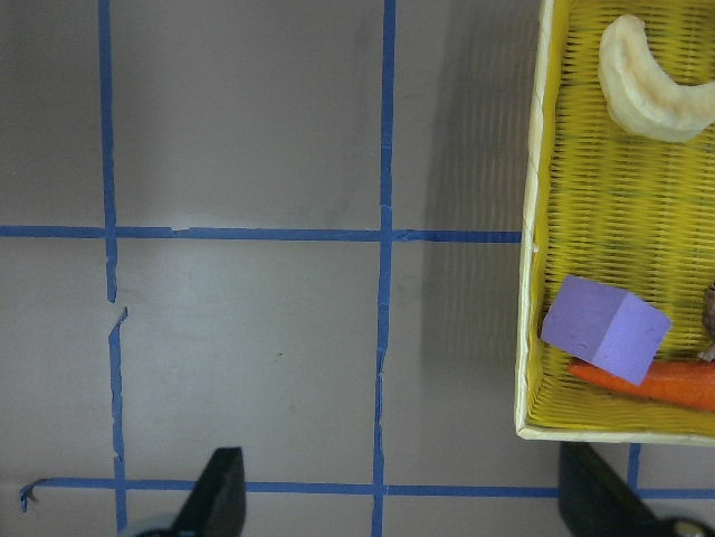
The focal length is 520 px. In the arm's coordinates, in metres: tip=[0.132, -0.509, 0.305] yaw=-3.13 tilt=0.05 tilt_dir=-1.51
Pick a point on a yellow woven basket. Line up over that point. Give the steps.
Yellow woven basket: at (619, 206)
Going straight down, the gripper lands at: (377, 315)
Offset right in the image ≈ 0.209 m
Offset up in the image ≈ 0.092 m
Image right, in the arm's axes = (cos(yaw), sin(yaw)) = (cos(-3.13), sin(-3.13)) = (-1.000, -0.012)
Image up, in the arm's axes = (-sin(yaw), cos(yaw)) = (0.012, -1.000)
Move = offset right × image right + offset up × image up = 0.209 × (-1.000, -0.012) + 0.092 × (0.012, -1.000) = (-0.208, -0.095) m
New position = tip + move = (0.132, -0.509) + (-0.208, -0.095) = (-0.076, -0.604) m
Distance to move = √((-0.208)² + (-0.095)²) = 0.229 m
Lined up already (within 0.02 m)? 0.229 ≥ 0.02, so no
